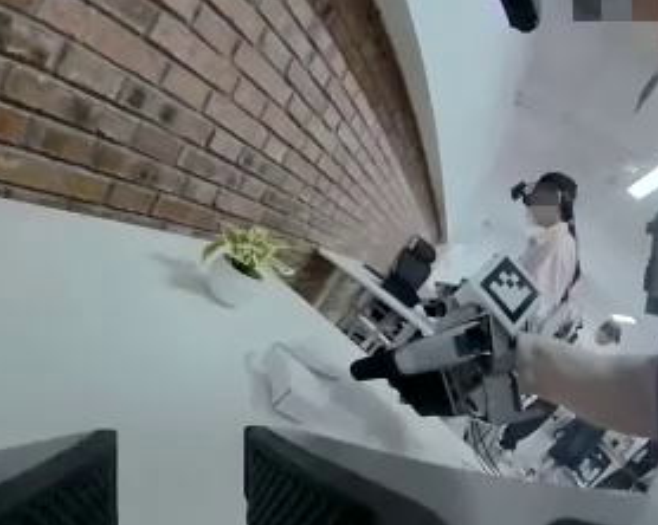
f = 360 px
- estimated 3D distance, pixel column 185, row 50 to the exposed brick wall at column 133, row 60: 0.103 metres
- estimated depth of the exposed brick wall at column 133, row 60: 0.444 metres
- depth reading for pixel column 98, row 15: 0.358 metres
- farthest of pixel column 327, row 154 and pixel column 356, row 424: pixel column 327, row 154
- est. distance pixel column 98, row 15 to pixel column 356, row 424: 0.597 metres
